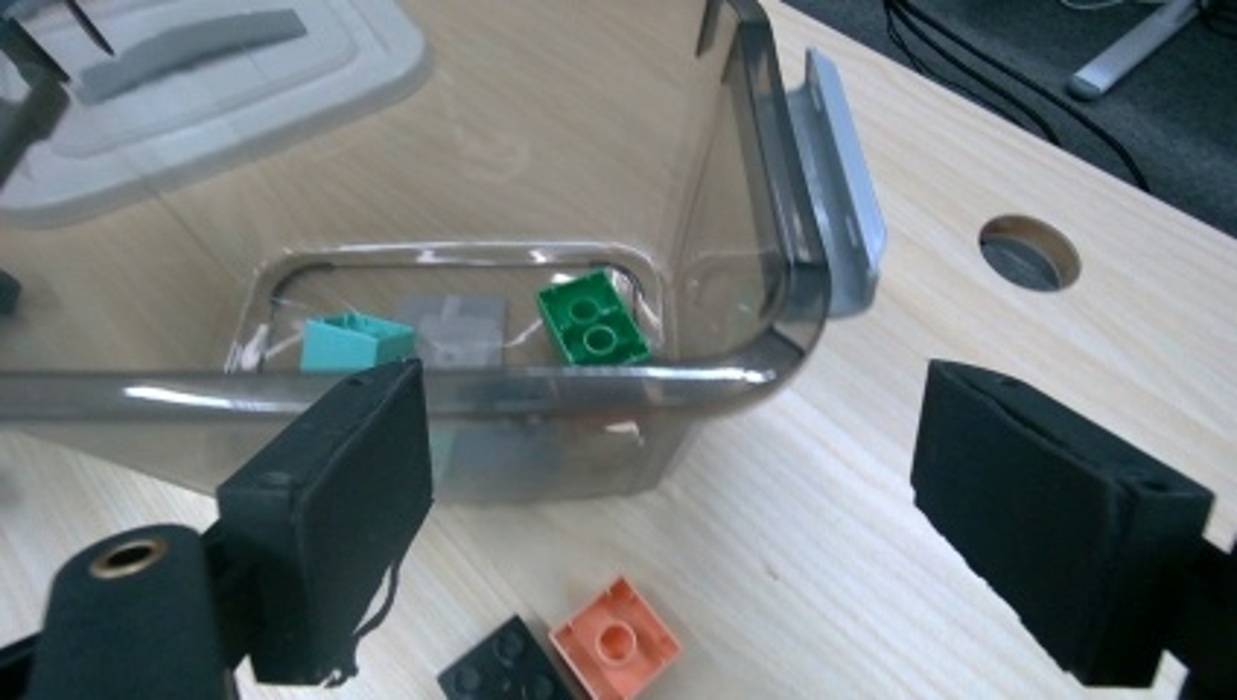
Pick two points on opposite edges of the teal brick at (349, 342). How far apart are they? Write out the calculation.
Real size ≈ 4.3 cm
Endpoints: (301, 342), (412, 342)
Apparent size = 412 − 301 = 111 px
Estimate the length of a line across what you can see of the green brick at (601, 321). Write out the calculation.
Real size ≈ 3.5 cm
Endpoints: (553, 344), (627, 310)
Apparent size = √((627 − 553)² + (344 − 310)²) = 81 px
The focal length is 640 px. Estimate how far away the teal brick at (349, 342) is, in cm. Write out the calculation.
Distance = focal length × real size / apparent size = 640 × 4.3 / 111 = 24.8 cm
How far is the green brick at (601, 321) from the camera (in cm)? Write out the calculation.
Distance = focal length × real size / apparent size = 640 × 3.5 / 81 = 27.7 cm
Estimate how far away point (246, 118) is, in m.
0.249
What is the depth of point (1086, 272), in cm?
31.6
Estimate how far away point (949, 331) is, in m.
0.296
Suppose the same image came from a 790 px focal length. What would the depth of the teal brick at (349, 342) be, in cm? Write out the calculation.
Distance = focal length × real size / apparent size = 790 × 4.3 / 111 = 30.6 cm
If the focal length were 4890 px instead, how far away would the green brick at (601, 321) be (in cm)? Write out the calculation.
Distance = focal length × real size / apparent size = 4890 × 3.5 / 81 = 211.3 cm
